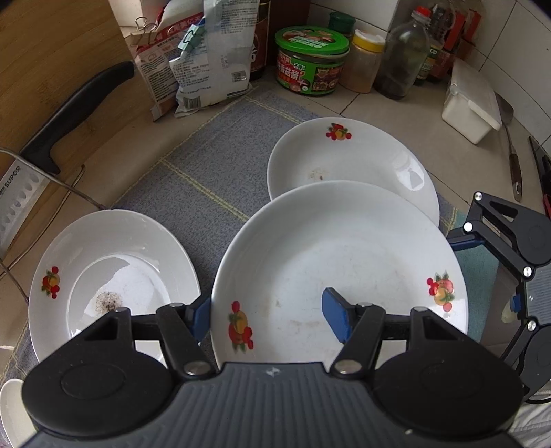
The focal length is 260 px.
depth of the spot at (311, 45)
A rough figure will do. Roughly 26 cm from the viewpoint.
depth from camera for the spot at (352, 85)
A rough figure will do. The depth is 34 cm.
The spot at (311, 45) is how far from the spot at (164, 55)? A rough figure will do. 18 cm or so.
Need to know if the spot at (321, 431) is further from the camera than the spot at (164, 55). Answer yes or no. no
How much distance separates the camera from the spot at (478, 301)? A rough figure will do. Depth: 22 cm.
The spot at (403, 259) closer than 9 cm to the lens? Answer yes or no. no
